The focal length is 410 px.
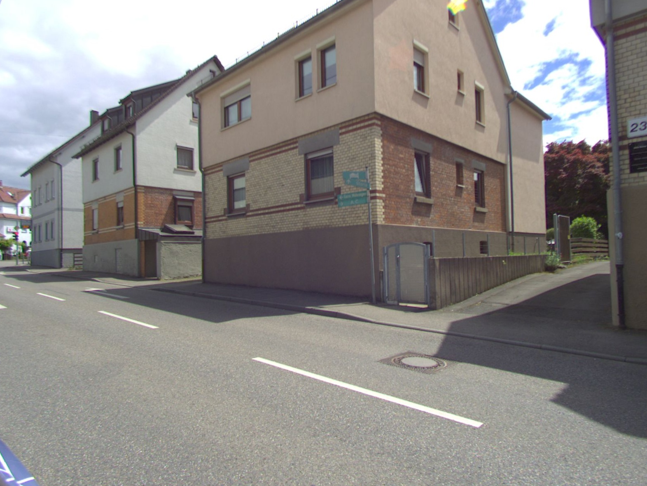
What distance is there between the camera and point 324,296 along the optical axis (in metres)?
11.1

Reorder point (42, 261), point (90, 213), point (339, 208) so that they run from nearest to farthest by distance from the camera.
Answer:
point (339, 208), point (90, 213), point (42, 261)

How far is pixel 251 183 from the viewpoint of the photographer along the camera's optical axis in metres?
14.1

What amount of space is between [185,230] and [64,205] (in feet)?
54.4

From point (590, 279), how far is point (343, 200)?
7251mm

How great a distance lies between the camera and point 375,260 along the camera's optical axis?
10.2 metres

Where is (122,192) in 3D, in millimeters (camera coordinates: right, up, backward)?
(-10966, 2672, -22195)

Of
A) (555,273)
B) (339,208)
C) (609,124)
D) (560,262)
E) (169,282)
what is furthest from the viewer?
(169,282)

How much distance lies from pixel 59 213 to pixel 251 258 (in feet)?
79.5

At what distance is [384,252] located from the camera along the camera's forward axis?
10.4 meters

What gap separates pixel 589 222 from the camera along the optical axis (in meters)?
23.3

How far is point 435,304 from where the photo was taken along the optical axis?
928 cm

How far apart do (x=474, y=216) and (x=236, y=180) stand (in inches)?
344

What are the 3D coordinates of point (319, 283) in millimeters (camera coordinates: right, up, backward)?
(-116, -1124, -11746)

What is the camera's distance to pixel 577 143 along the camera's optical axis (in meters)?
28.5

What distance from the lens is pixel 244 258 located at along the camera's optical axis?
1426 centimetres

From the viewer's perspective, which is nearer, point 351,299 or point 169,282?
point 351,299

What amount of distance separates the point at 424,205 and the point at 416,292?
3.47 meters

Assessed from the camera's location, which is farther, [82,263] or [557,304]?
[82,263]

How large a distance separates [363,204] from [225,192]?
6608 mm

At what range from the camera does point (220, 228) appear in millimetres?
15404

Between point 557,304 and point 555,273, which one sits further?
point 555,273

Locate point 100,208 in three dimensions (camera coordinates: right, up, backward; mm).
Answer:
(-13461, 2013, -24565)
